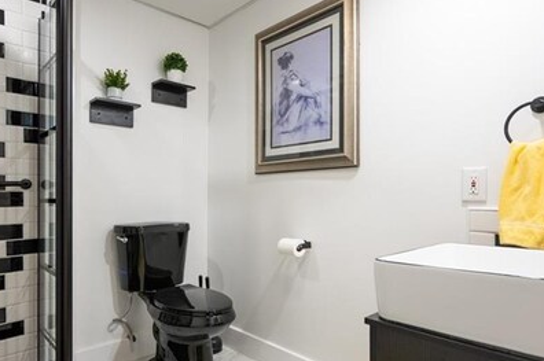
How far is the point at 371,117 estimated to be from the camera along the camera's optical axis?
1.78m

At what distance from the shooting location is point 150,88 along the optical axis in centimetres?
233

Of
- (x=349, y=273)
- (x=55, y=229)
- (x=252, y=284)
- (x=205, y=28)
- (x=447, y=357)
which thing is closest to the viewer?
(x=447, y=357)

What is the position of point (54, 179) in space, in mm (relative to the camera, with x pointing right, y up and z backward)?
(-939, 2, -1536)

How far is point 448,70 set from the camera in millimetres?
1574

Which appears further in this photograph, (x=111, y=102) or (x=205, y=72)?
(x=205, y=72)

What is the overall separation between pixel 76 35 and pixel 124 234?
1.12 metres

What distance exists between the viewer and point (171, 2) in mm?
2341

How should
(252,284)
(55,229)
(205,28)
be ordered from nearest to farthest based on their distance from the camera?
(55,229)
(252,284)
(205,28)

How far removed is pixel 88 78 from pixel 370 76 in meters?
1.50

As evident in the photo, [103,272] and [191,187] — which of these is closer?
[103,272]

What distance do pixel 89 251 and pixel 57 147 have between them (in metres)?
0.81

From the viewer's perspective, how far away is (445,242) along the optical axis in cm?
151

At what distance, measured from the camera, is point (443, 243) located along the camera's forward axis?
1.48m

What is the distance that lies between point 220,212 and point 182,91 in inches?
32.9

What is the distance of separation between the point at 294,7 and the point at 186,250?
1511mm

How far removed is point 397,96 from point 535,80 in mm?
478

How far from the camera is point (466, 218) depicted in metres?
1.47

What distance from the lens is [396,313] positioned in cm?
99

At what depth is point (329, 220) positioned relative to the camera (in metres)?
1.89

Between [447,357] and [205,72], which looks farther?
[205,72]

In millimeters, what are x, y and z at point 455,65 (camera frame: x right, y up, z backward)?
(704, 438, -1558)

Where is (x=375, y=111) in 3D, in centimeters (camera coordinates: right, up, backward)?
(46, 30, -176)
